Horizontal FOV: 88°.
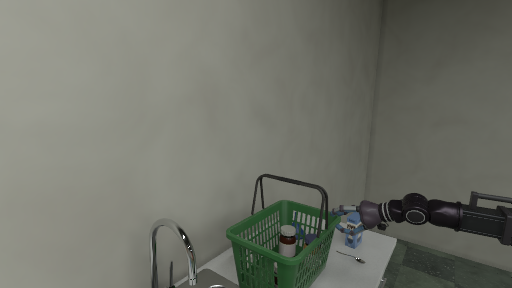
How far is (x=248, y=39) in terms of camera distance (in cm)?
119.4

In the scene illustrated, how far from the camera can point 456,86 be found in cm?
265.3

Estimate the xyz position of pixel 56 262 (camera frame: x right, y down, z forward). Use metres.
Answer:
(-0.520, 0.309, 0.689)

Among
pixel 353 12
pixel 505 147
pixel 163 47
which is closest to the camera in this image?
pixel 163 47

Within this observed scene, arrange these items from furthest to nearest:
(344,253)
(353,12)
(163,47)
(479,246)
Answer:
1. (479,246)
2. (353,12)
3. (344,253)
4. (163,47)

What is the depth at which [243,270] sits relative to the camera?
1031 millimetres

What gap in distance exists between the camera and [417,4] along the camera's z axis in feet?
9.057

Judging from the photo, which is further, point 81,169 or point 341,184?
point 341,184

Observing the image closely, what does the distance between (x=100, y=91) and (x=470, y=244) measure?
3.540 m

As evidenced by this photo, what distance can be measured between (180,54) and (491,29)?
9.774 feet

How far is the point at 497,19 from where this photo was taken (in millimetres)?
2417

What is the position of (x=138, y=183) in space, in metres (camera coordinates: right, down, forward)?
(-0.377, 0.127, 0.848)

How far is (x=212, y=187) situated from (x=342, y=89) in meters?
1.589

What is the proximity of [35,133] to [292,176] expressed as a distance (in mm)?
1335

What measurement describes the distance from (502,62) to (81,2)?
3.256 meters

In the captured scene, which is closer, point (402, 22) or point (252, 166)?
point (252, 166)

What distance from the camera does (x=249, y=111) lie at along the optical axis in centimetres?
126.3

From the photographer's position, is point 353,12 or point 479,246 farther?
point 479,246

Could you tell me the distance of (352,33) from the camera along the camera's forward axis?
7.472 ft

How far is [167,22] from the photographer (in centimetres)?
86.2

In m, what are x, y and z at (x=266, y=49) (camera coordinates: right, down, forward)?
(0.052, -0.469, 1.312)

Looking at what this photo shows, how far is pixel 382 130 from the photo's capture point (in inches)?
122.59

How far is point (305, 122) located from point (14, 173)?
1.466m
